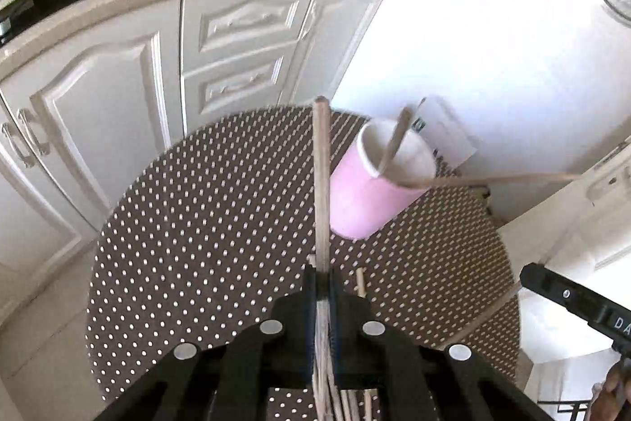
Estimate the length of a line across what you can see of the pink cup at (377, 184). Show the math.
Physical size: about 13.2 cm
Edges: (343, 237), (412, 131)
Size in pixels = sqrt((412 - 343)^2 + (237 - 131)^2) = 126 px
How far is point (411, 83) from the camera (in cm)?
102.3
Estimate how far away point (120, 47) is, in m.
0.362
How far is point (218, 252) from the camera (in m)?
0.251
